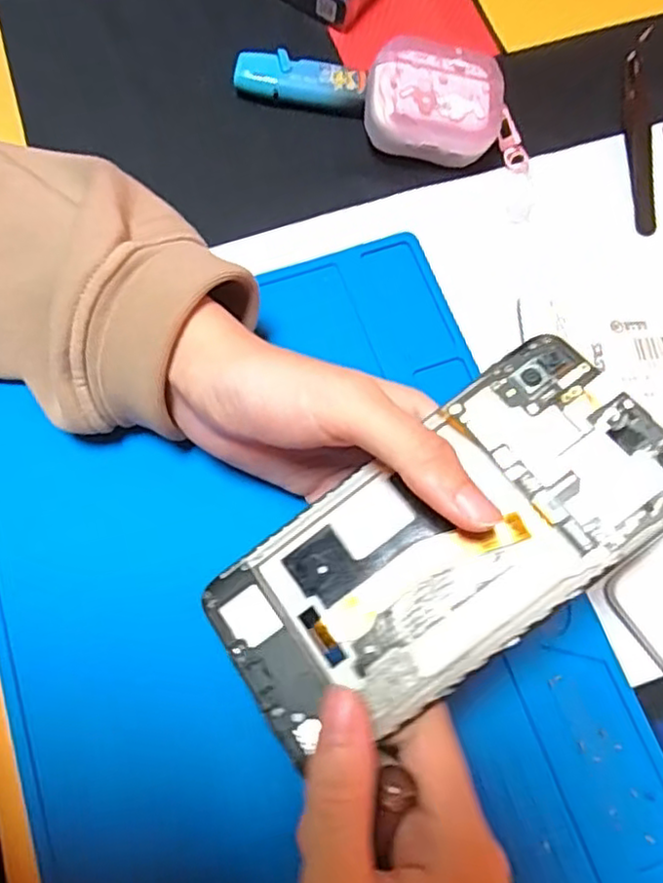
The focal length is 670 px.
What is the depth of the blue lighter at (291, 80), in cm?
35.1
